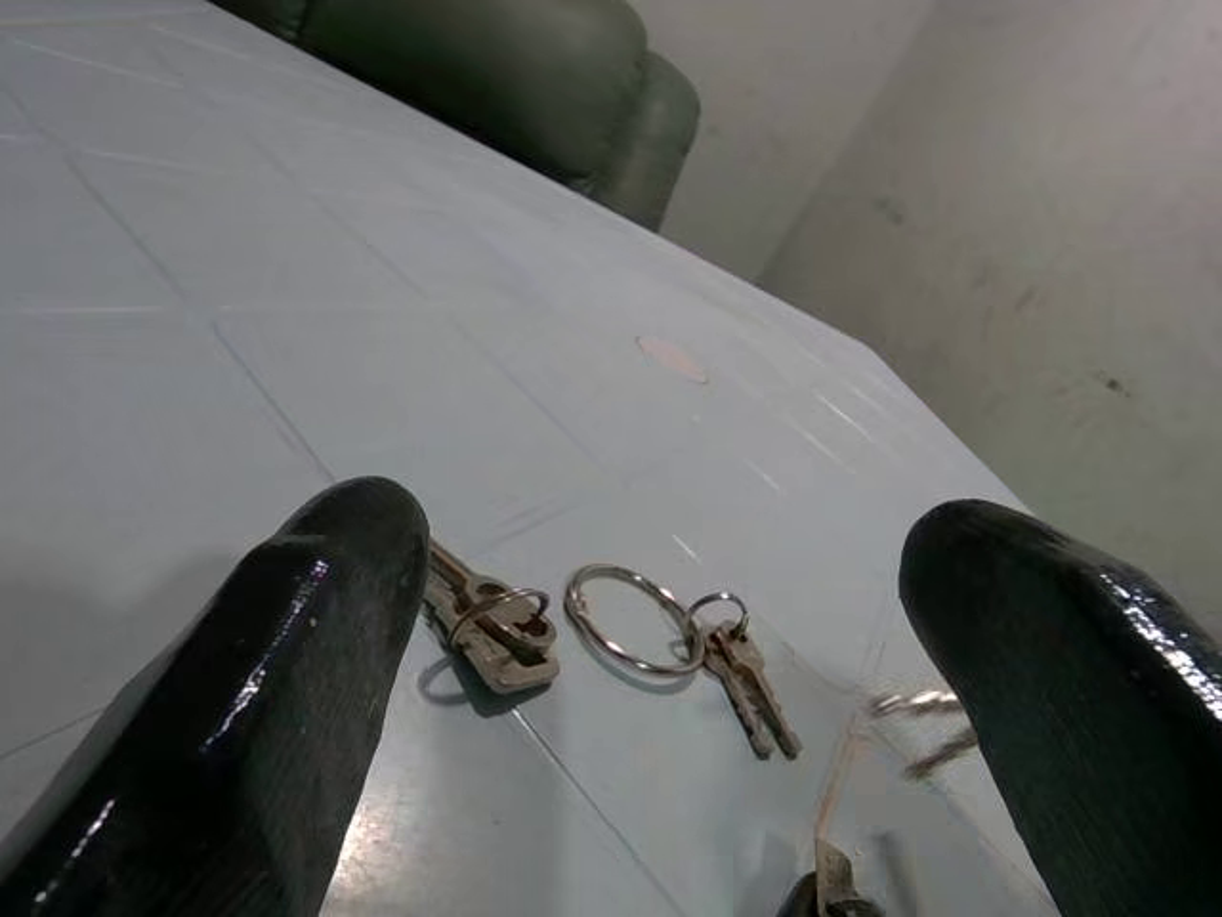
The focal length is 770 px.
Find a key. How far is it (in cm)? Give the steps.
Position in the image: (732, 654)
Endpoints: (715, 627), (787, 757)
Size in pixels = √((787 − 715)² + (757 − 627)²) = 149 px
True size ≈ 4.0 cm
Depth = focal length × true size / size in pixels = 770 × 4.0 / 149 = 20.7 cm
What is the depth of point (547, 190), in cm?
68.2
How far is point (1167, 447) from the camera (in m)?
0.882
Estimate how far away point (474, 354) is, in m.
0.316
